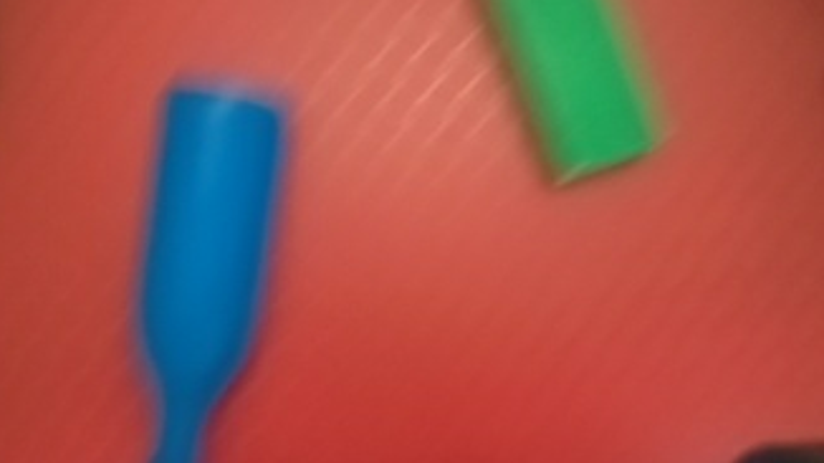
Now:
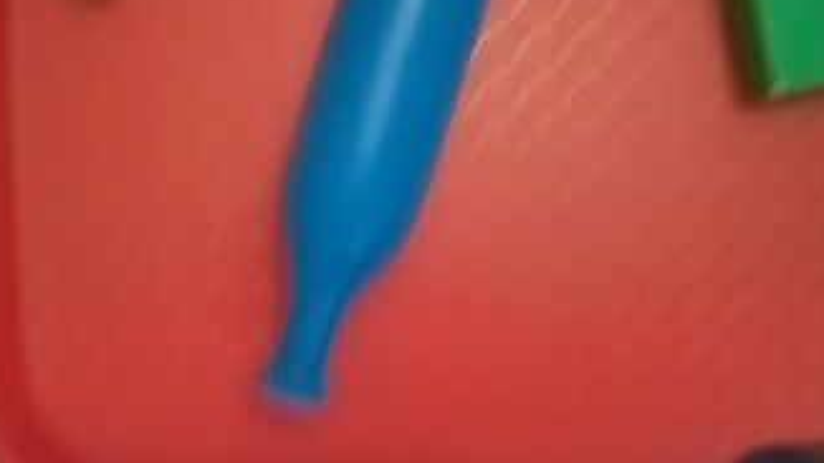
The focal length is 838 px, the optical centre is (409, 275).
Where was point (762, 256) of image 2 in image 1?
[585, 319]
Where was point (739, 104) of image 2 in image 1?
[546, 185]
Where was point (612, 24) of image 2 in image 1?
[419, 129]
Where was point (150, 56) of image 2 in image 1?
[11, 216]
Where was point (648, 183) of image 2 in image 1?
[471, 268]
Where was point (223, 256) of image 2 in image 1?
[101, 383]
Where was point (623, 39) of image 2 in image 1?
[430, 142]
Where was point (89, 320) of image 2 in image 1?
out of view
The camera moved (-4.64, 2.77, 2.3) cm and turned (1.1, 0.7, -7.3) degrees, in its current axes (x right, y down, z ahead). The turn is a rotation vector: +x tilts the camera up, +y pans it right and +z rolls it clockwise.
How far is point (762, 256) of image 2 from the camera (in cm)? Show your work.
In image 1: (585, 319)
Lens distortion: small
With the camera's turn undone = (585, 319) rotated by (-1.1, -0.7, 7.3) degrees = (567, 356)
Disparity in x = 567 - 762 = -195 px
Pixels from centre = 567 - 409 = 158 px
Depth = (focal length * move right - pixels from centre * move ahead) / disparity = (838 * (-4.64) - 158 * 2.3) / (-195) = (-3888.32 - 363.4) / (-195) = -4251.72 / (-195) = 21.8 cm
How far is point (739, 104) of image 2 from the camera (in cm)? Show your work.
In image 1: (546, 185)
Lens distortion: small
With the camera's turn undone = (546, 185) rotated by (-1.1, -0.7, 7.3) degrees = (545, 219)
Disparity in x = 545 - 739 = -194 px
Pixels from centre = 545 - 409 = 136 px
Depth = (focal length * move right - pixels from centre * move ahead) / disparity = (838 * (-4.64) - 136 * 2.3) / (-194) = (-3888.32 - 312.8) / (-194) = -4201.12 / (-194) = 21.7 cm
